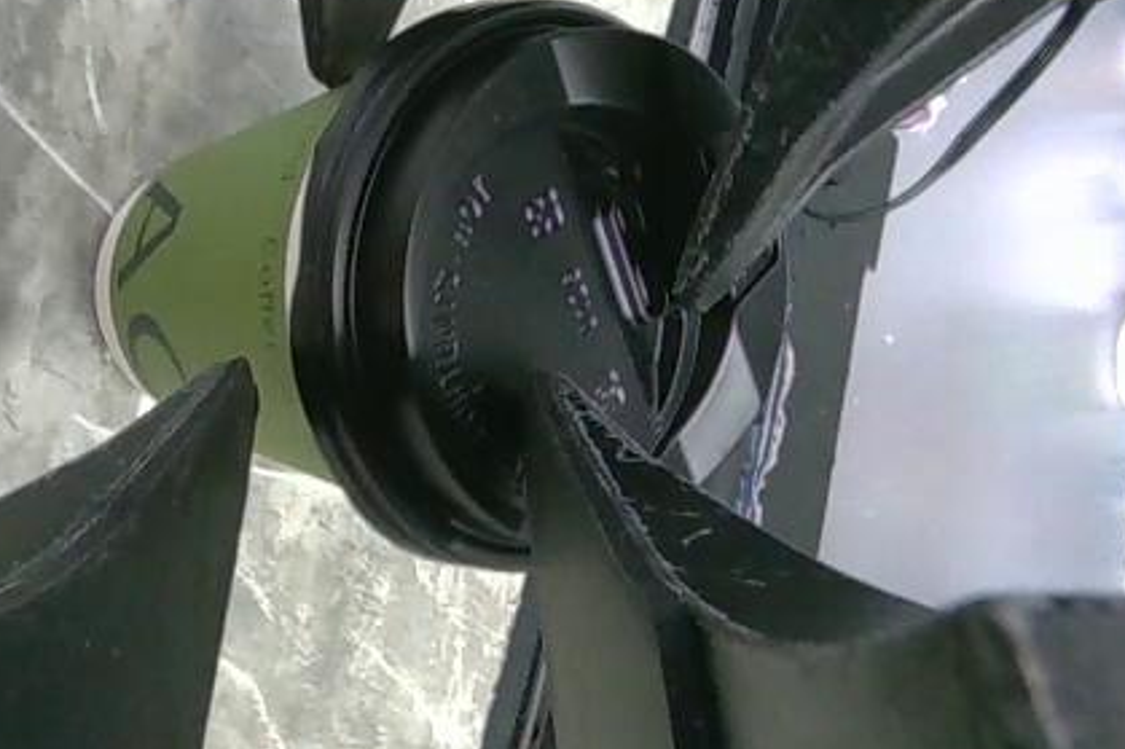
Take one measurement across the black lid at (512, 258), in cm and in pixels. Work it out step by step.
Physical size ≈ 8.2 cm
Edges: (493, 565), (528, 5)
Apparent size = √((528 - 493)² + (565 - 5)²) = 561 px
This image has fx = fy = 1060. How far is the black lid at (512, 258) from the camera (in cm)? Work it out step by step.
Distance from the camera = focal length · physical size / apparent size = 1060 · 8.2 / 561 = 15.5 cm
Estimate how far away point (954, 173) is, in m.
0.513
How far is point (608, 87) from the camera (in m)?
0.153
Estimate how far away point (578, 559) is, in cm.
9.7
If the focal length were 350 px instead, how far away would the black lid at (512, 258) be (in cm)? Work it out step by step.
Distance from the camera = focal length · physical size / apparent size = 350 · 8.2 / 561 = 5.1 cm
